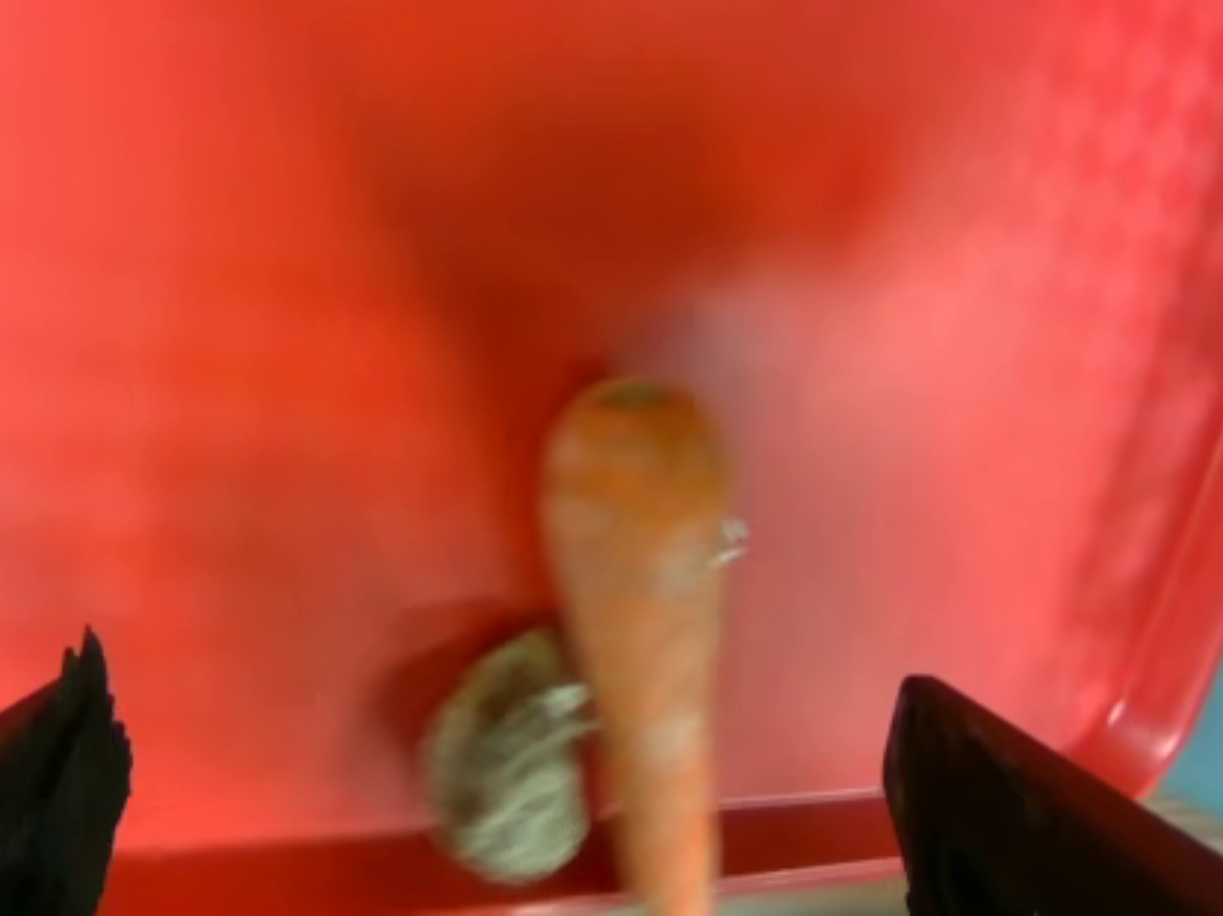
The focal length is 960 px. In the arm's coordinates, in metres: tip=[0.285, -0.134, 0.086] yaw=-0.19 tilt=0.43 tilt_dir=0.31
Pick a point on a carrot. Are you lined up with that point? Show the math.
Carrot: at (639, 527)
Where the gripper would land: (316, 450)
Offset right in the image ≈ 0.052 m
Offset up in the image ≈ -0.011 m
Image right, in the arm's axes = (cos(yaw), sin(yaw)) = (cos(-0.19), sin(-0.19)) = (0.982, -0.189)
Image up, in the arm's axes = (-sin(yaw), cos(yaw)) = (0.189, 0.982)
Move = offset right × image right + offset up × image up = 0.052 × (0.982, -0.189) + (-0.011) × (0.189, 0.982) = (0.049, -0.021) m
Goal = tip + move = (0.285, -0.134) + (0.049, -0.021) = (0.334, -0.155) m
Distance to move = √(0.049² + (-0.021)²) = 0.053 m
Lined up (within 0.02 m)? 0.053 ≥ 0.02, so no
